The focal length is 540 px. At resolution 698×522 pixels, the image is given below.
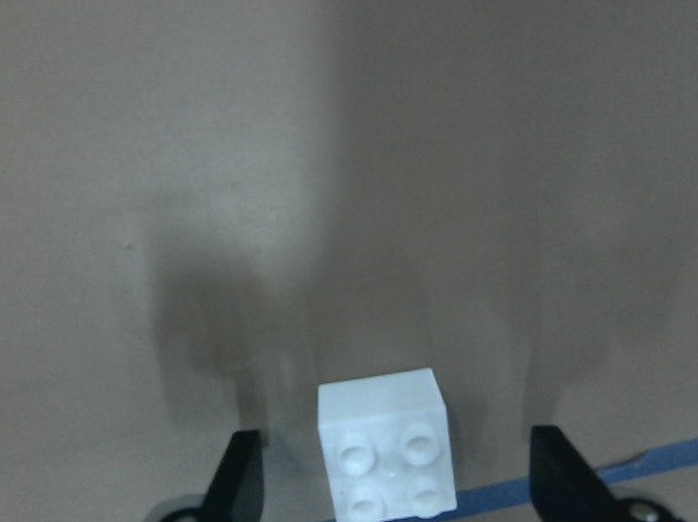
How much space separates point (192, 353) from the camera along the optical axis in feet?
0.471

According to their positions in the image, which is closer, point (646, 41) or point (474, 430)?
point (646, 41)

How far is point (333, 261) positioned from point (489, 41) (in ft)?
0.208

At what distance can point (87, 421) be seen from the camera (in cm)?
14.9

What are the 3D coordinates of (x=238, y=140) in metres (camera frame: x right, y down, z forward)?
(-0.026, -0.028, 0.126)

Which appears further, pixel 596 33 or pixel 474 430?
pixel 474 430

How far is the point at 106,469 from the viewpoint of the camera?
0.154 meters

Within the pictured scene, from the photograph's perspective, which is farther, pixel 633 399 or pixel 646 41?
pixel 633 399

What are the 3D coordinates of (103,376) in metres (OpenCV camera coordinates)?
(-0.065, 0.031, 0.144)

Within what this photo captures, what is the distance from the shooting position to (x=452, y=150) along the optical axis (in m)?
0.129

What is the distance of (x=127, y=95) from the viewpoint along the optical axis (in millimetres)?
121

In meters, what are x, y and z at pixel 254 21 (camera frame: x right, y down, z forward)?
(-0.021, -0.053, 0.118)

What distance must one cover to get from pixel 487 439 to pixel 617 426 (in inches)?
1.52

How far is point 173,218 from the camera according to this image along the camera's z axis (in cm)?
13.1

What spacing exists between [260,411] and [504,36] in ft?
0.375

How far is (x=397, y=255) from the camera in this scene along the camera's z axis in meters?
0.137

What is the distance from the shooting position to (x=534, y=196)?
13.4cm

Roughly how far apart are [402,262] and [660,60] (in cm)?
7.7

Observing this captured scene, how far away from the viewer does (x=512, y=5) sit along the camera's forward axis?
119 mm

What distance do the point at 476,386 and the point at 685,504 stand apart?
8.4 centimetres
